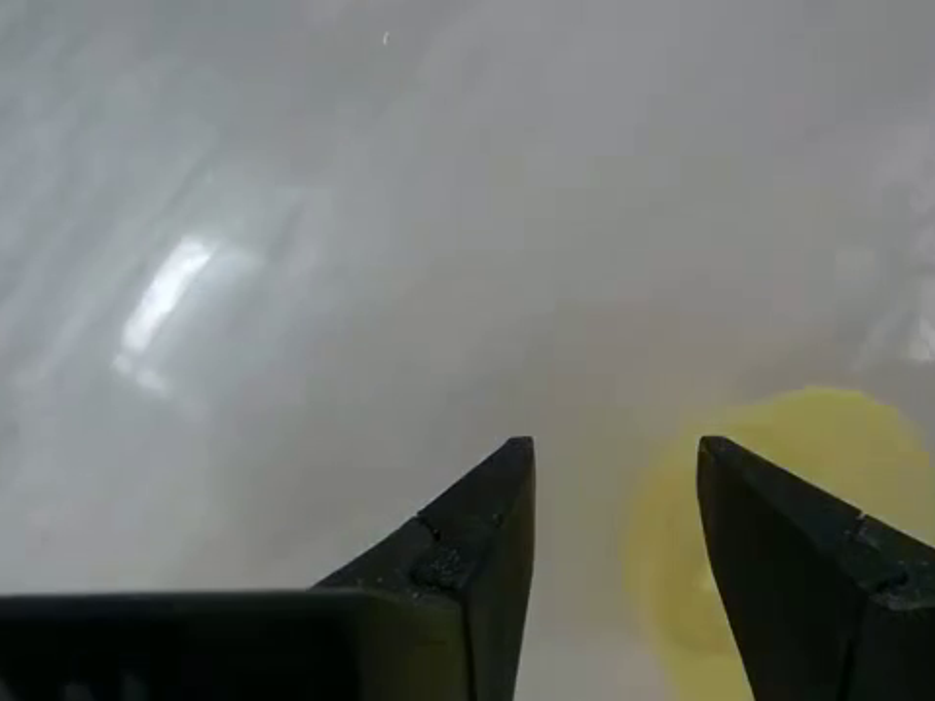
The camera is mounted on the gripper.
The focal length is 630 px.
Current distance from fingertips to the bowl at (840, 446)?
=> 20.3 cm.
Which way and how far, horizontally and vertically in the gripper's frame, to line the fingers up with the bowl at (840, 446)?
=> 11.3 cm to the right, 7.7 cm down.
